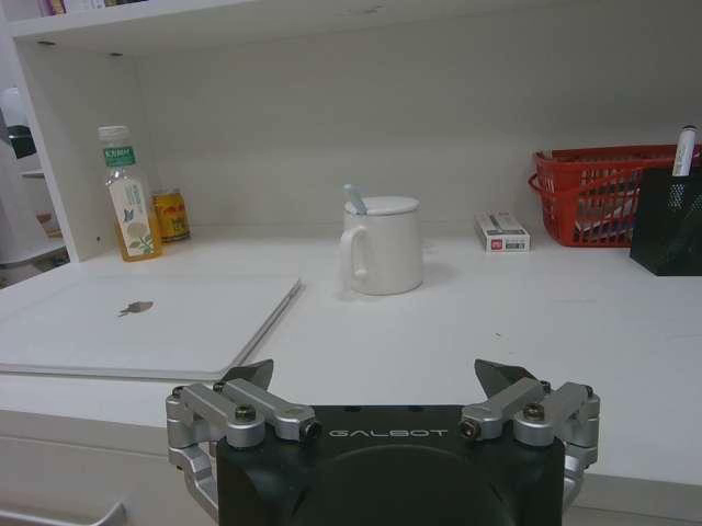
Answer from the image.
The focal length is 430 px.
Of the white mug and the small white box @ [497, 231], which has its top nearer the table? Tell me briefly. The small white box is less tall.
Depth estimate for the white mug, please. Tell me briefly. It's 46.2 cm away.
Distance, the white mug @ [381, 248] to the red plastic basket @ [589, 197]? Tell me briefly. Estimated: 29.3 cm.
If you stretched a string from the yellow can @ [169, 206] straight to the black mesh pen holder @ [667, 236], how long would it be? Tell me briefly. Best guess: 70.9 cm.
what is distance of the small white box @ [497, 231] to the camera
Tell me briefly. I'd estimate 60.8 cm.
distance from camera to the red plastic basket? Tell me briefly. Approximately 54.7 cm.
